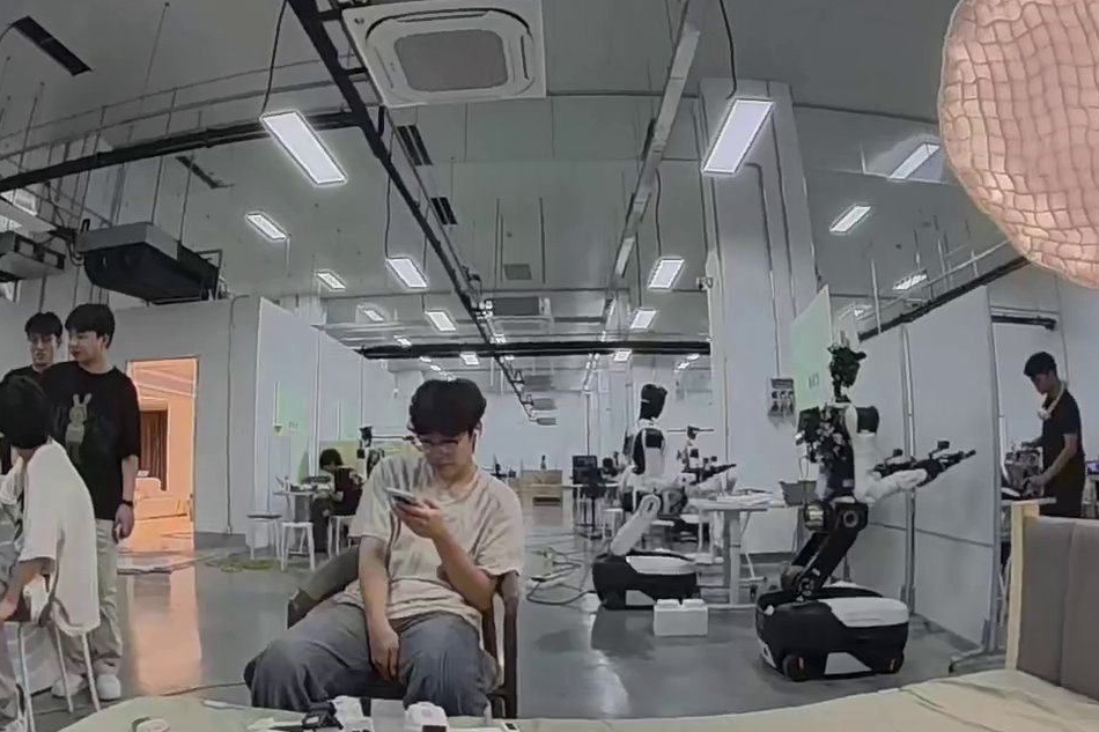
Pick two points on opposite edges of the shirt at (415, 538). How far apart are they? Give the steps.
Real size ~ 47.9 cm
Opposite edges: (355, 535), (522, 546)
Size in pixels = sqrt((522 - 355)**2 + (546 - 535)**2) = 167 px
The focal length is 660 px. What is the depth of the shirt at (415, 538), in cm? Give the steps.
Depth = focal length * real size / size in pixels = 660 * 47.9 / 167 = 189.3 cm
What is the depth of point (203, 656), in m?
3.216
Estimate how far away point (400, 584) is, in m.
1.715
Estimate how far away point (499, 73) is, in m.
3.483
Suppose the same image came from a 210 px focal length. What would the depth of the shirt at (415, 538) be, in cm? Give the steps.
Depth = focal length * real size / size in pixels = 210 * 47.9 / 167 = 60.2 cm
